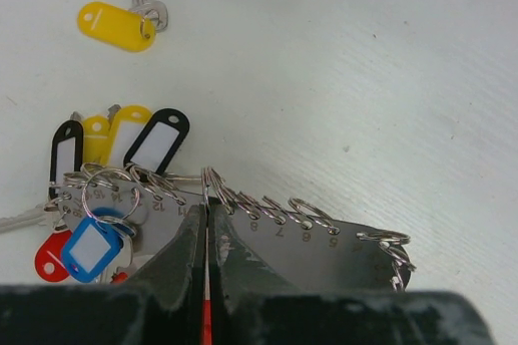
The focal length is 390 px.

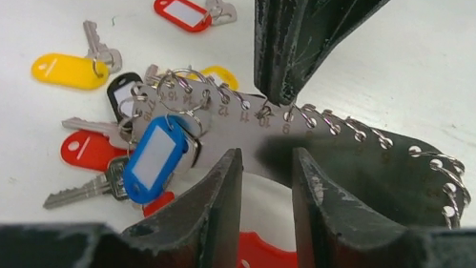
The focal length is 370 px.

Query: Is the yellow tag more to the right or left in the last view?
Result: left
